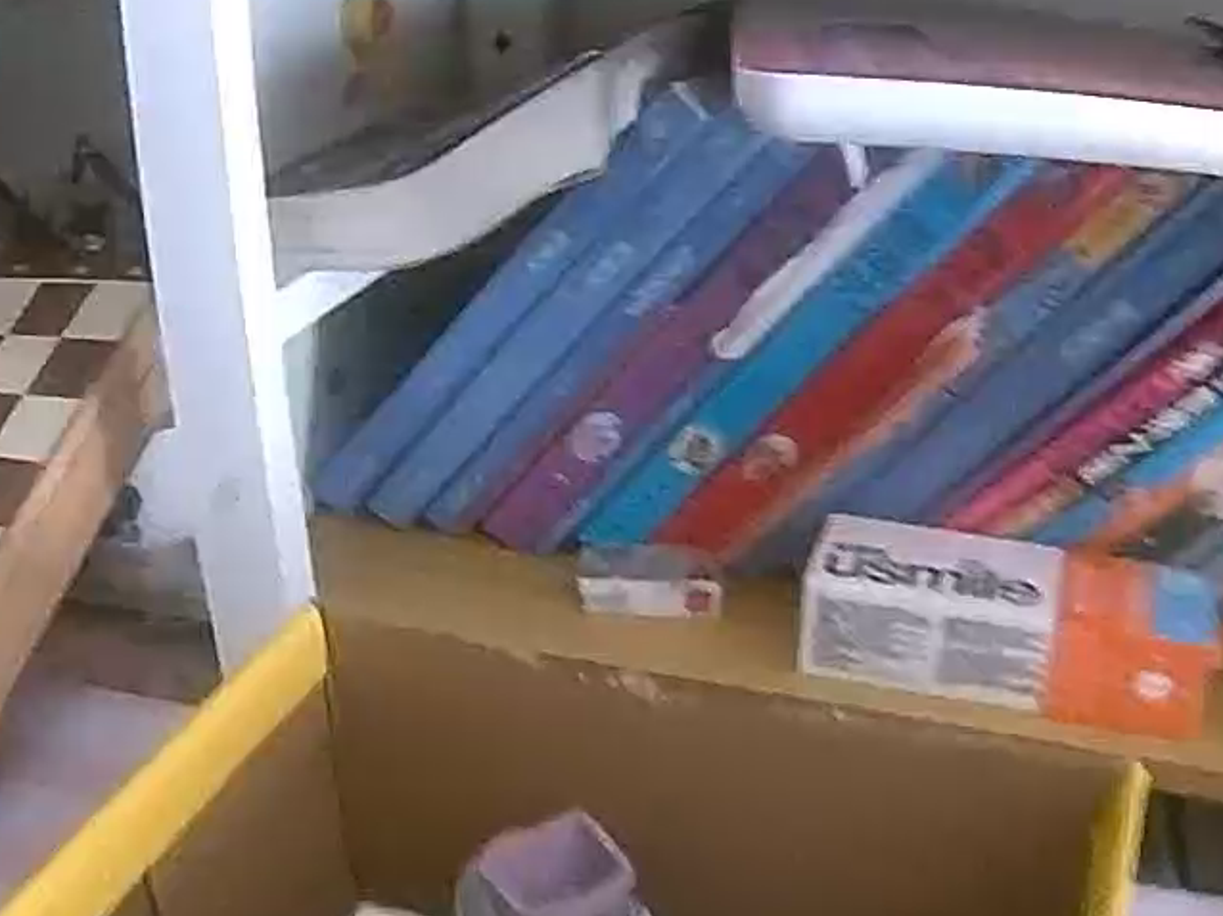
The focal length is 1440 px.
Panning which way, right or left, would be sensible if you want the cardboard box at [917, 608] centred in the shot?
right
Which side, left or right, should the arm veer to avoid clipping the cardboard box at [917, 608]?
left
